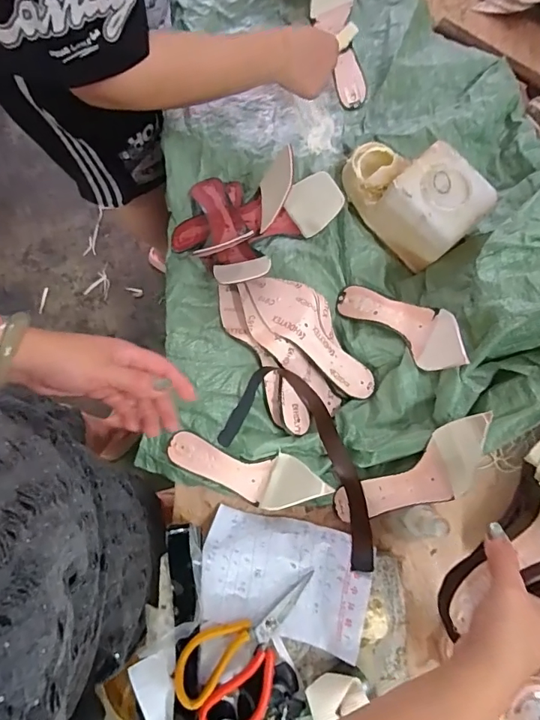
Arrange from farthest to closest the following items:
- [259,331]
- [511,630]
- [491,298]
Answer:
[259,331], [491,298], [511,630]

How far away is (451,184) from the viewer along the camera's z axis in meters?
0.596

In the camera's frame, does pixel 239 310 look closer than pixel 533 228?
No

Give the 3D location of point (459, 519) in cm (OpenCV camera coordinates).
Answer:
(25.4, 21.4, 60.9)

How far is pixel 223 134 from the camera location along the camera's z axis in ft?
2.393

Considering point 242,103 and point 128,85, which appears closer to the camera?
point 128,85

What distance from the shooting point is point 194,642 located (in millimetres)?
530

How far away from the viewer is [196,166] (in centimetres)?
72.8

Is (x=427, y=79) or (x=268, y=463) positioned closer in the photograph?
(x=268, y=463)

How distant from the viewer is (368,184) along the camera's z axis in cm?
66.3

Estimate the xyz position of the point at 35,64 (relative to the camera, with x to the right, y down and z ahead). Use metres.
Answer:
(-0.240, -0.302, 0.465)

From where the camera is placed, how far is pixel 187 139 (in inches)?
29.05

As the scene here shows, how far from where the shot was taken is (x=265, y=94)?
748 mm

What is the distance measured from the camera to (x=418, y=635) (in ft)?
1.886

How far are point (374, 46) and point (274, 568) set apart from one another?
84.2 cm

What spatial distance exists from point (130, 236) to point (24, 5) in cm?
111.0

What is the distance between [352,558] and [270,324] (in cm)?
30.9

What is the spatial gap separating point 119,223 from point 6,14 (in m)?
1.090

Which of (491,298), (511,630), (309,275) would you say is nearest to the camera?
(511,630)

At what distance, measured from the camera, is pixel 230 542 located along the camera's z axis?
576 millimetres

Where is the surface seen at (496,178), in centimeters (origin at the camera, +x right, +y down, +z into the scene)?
(35.5, -28.4, 71.3)

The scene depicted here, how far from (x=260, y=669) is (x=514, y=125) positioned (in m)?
0.829

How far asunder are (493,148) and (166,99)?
504 mm
